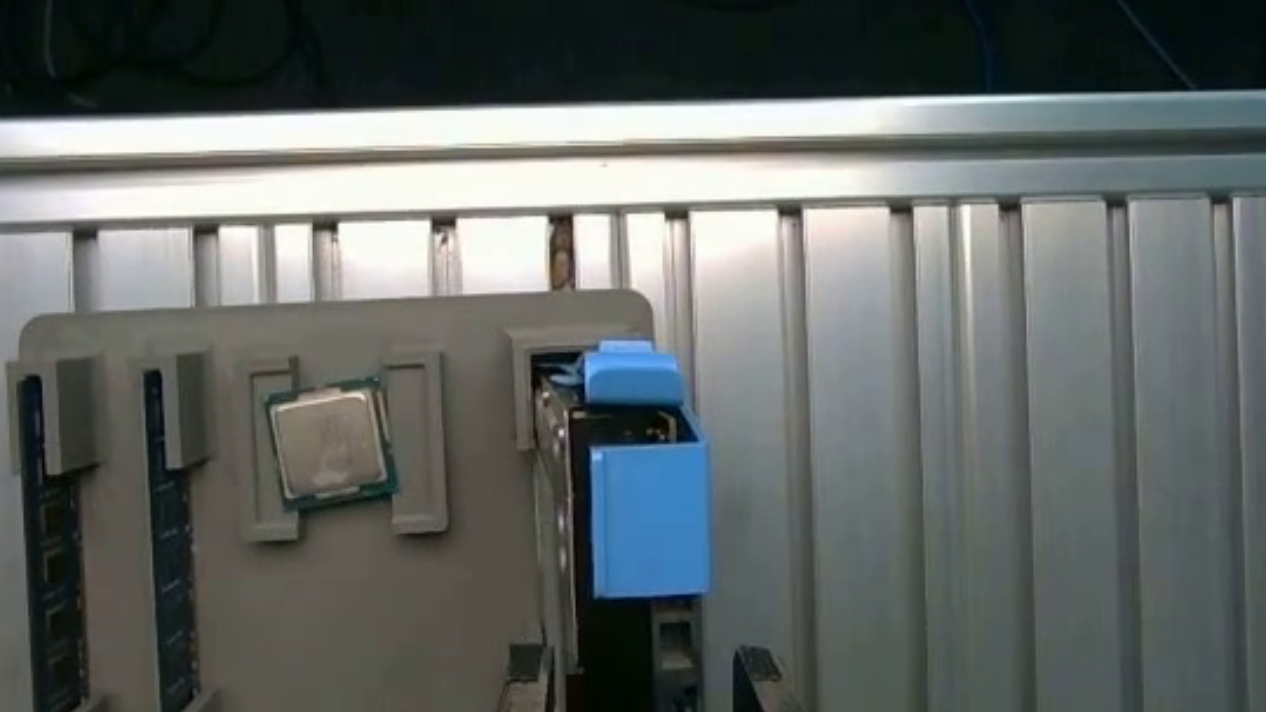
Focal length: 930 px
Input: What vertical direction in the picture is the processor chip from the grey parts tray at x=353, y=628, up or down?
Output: Up
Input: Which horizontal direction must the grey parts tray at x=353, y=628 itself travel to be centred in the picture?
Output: Right
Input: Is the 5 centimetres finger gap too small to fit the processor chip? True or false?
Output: False
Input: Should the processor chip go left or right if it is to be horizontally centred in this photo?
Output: Right
